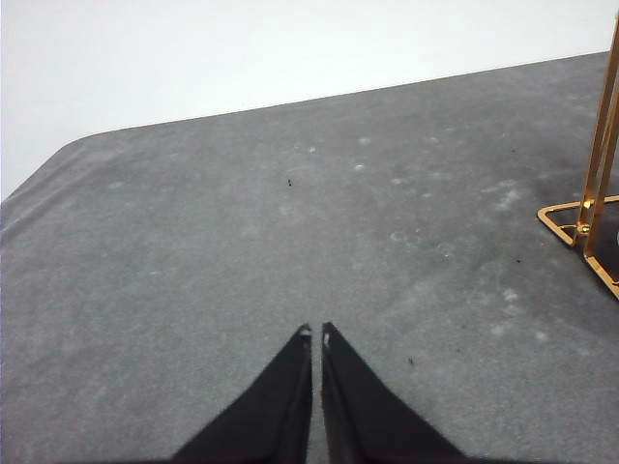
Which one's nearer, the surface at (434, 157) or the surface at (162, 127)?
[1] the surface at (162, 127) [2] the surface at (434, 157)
[2] the surface at (434, 157)

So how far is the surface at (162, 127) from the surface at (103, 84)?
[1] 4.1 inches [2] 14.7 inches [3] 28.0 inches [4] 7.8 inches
[1] 4.1 inches

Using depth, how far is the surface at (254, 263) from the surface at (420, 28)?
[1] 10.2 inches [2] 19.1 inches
[2] 19.1 inches

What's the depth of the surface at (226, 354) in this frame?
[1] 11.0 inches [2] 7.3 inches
[1] 11.0 inches

